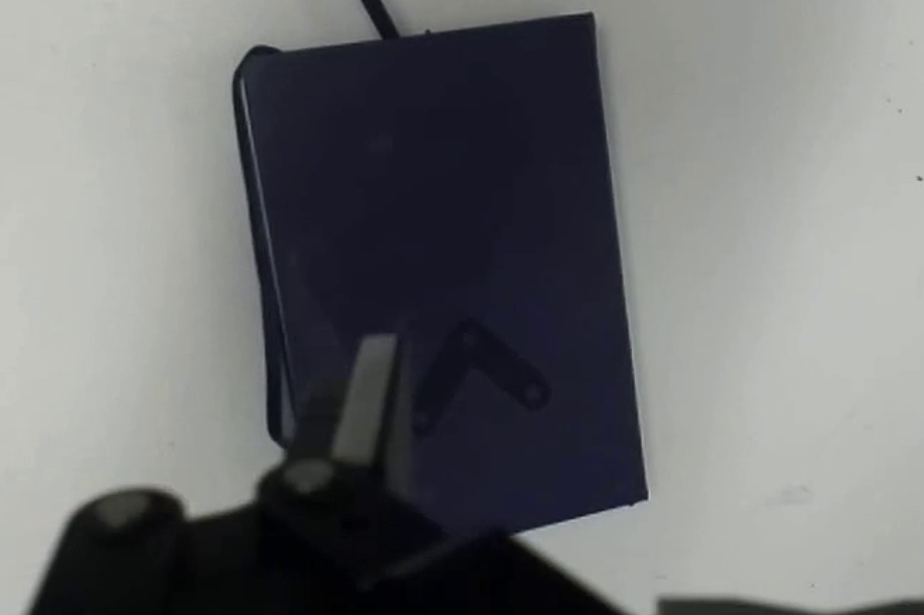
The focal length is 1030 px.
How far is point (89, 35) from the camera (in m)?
0.39
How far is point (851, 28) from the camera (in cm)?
47.5
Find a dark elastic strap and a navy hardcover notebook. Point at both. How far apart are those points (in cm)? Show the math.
Dark elastic strap: pixel (256, 215), depth: about 39.3 cm
Navy hardcover notebook: pixel (450, 212), depth: about 41.2 cm
Offset across the image: about 7.3 cm
Depth offset = 41.2 - 39.3 = 1.9 cm
Straight-line distance = sqrt(offset across the image^2 + depth offset^2) = sqrt(7.3^2 + 1.9^2) = 7.5 cm
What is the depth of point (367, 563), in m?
0.10
